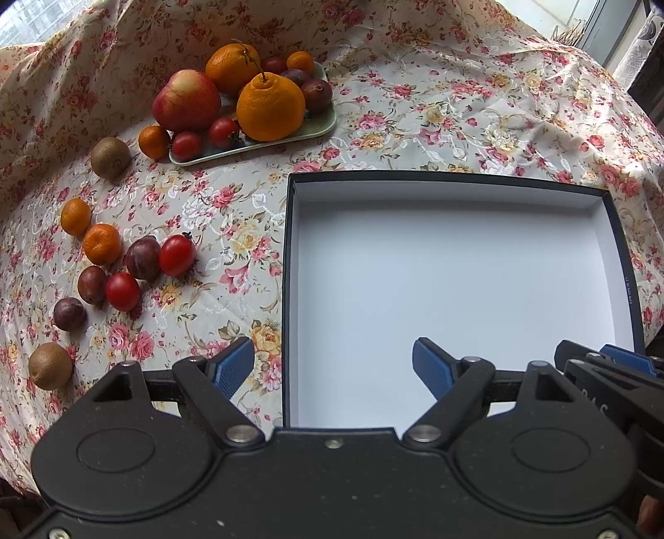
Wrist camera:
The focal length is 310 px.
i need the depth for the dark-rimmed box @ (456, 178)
About 23.2 cm.
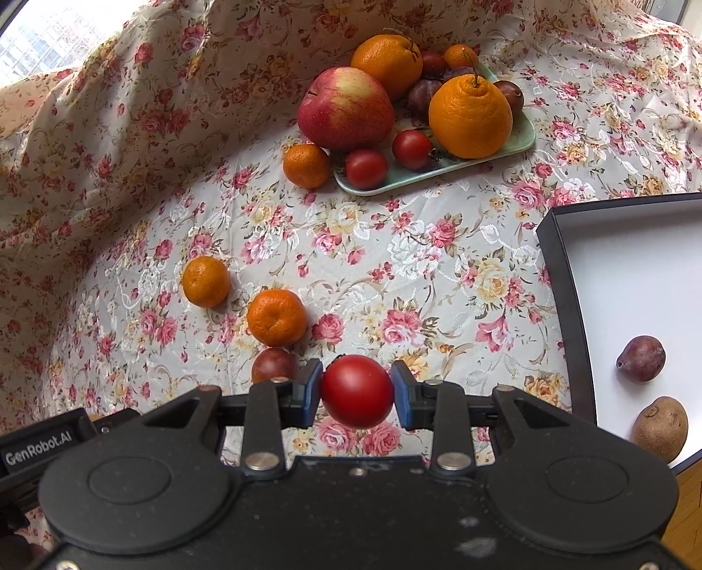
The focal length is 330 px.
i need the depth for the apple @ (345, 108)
About 21.5 cm.
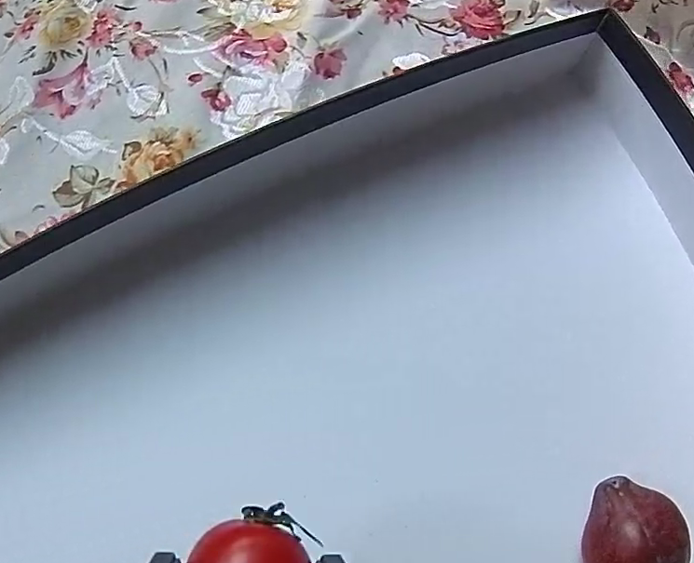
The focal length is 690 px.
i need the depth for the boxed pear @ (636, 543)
About 18.5 cm.
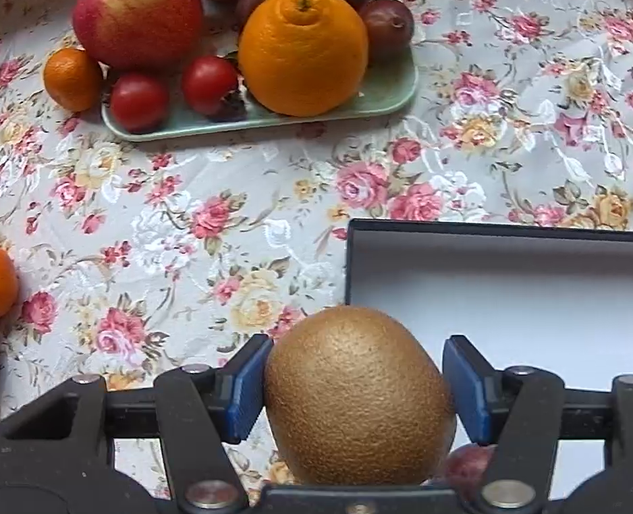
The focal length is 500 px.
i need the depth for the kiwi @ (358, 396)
About 11.3 cm.
